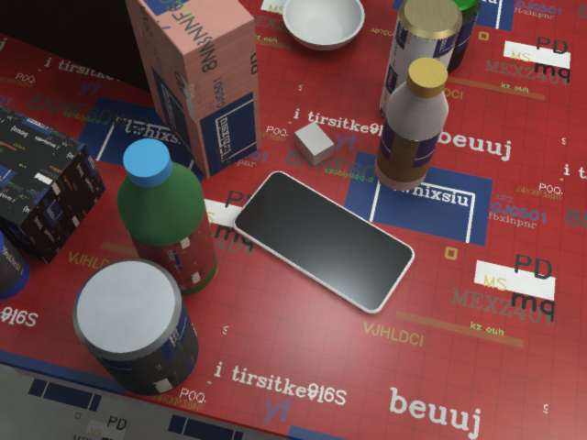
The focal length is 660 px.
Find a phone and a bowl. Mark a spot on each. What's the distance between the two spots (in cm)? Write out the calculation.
Phone: pixel (325, 242), depth ≈ 58.5 cm
Bowl: pixel (323, 22), depth ≈ 71.4 cm
Gap across the image ≈ 23.4 cm
Depth gap = 71.4 - 58.5 = 12.9 cm
Straight-line distance = √(gap across the image² + depth gap²) = √(23.4² + 12.9²) = 26.7 cm
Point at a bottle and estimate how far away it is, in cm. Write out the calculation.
Pixel: (413, 126)
Opposite edges: (386, 114), (440, 133)
Apparent size = √((440 - 386)² + (133 - 114)²) = 57 px
Physical size ≈ 4.8 cm
Depth = focal length · physical size / apparent size = 660 · 4.8 / 57 = 55.6 cm
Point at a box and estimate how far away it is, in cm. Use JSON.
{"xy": [202, 75], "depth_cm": 50.3}
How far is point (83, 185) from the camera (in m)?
0.58
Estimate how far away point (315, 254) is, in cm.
58.0
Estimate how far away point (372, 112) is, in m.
0.66
